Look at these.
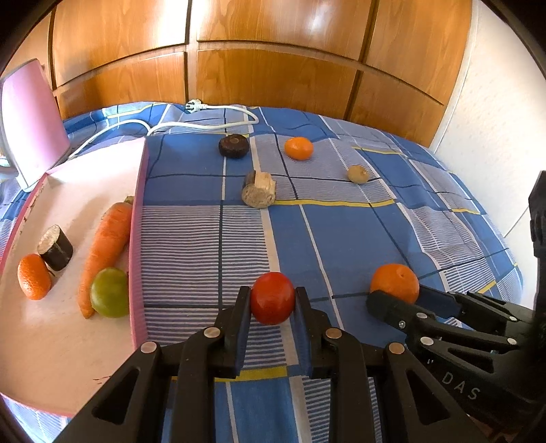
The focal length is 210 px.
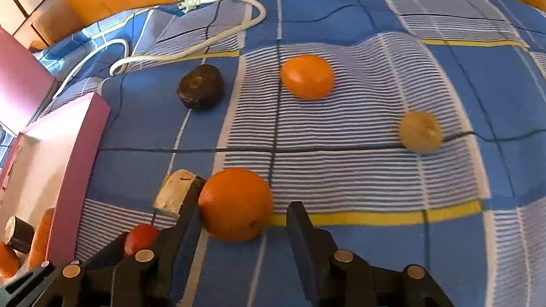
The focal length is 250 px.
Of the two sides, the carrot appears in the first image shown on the left.
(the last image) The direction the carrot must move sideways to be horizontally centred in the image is right.
